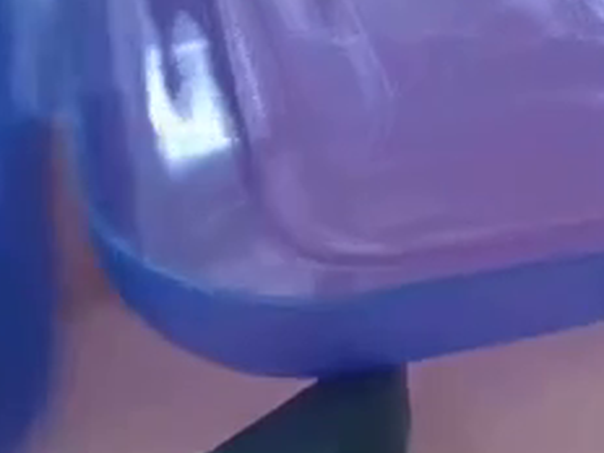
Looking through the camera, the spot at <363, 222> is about thirteen centimetres away.
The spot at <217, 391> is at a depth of twelve centimetres.
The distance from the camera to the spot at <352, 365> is ten centimetres.
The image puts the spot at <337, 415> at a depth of eight centimetres.
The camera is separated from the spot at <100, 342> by twelve centimetres.
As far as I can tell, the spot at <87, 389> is twelve centimetres from the camera.
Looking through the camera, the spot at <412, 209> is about twelve centimetres away.
